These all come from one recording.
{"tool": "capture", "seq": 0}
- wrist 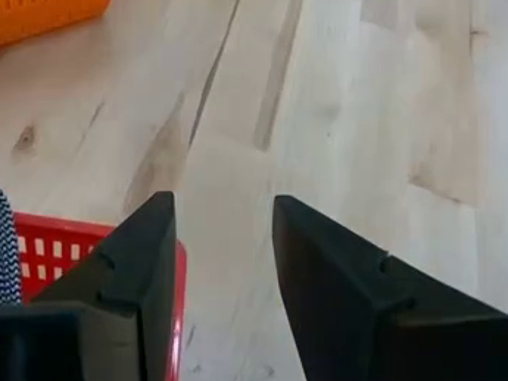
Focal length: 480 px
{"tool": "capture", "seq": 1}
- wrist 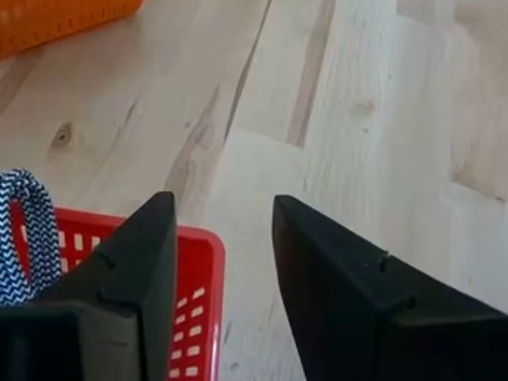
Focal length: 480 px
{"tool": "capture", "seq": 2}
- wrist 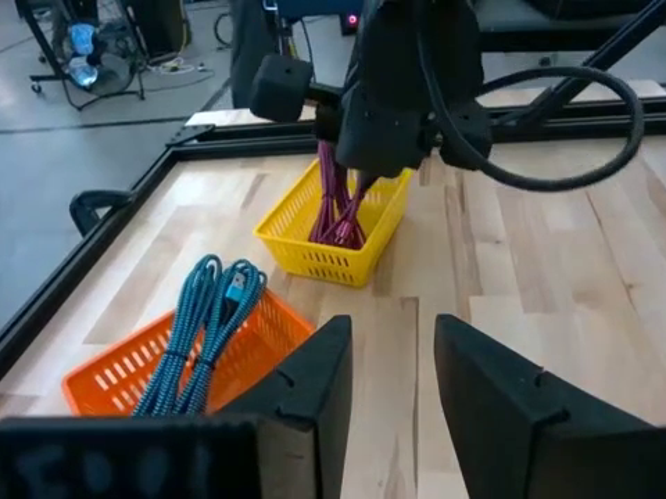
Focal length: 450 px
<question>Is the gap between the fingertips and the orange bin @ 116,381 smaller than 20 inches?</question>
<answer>yes</answer>
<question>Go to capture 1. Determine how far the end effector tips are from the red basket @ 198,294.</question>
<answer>around 3.2 inches</answer>
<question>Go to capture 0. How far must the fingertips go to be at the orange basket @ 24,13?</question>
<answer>around 8.0 inches</answer>
